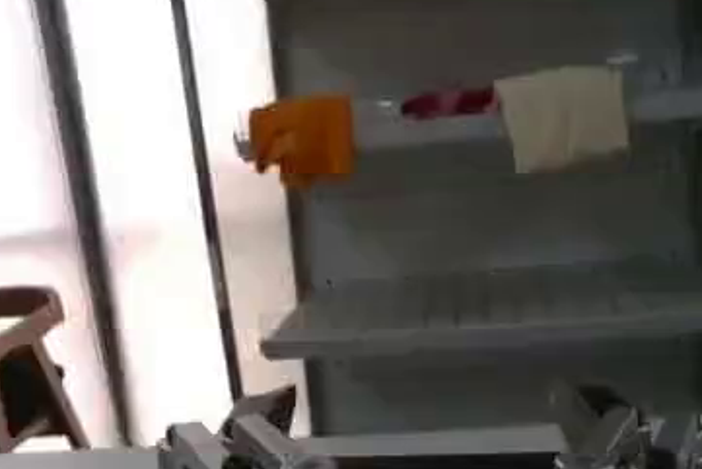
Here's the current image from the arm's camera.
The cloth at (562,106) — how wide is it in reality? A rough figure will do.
The width across the cloth at (562,106) works out to 19cm.
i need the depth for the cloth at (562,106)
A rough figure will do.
The cloth at (562,106) sits 107cm from the camera.
